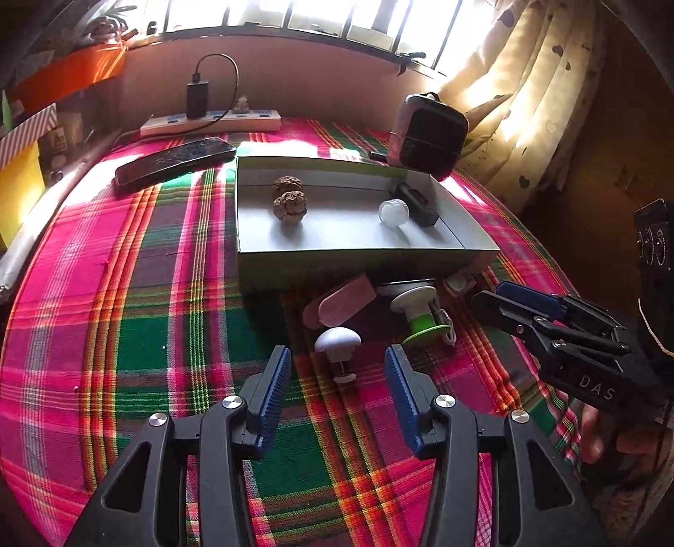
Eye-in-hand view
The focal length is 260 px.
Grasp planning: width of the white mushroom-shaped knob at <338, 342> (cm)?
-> 2.0 cm.
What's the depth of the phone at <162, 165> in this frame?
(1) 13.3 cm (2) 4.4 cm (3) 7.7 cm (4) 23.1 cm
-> 4
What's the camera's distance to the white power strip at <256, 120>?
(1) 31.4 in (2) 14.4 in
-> 2
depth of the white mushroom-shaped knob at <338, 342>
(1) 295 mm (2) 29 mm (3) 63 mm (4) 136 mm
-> 4
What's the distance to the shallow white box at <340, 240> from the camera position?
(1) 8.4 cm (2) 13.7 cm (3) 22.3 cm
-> 3
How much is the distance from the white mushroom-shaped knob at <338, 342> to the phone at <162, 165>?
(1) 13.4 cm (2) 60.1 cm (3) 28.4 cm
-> 3
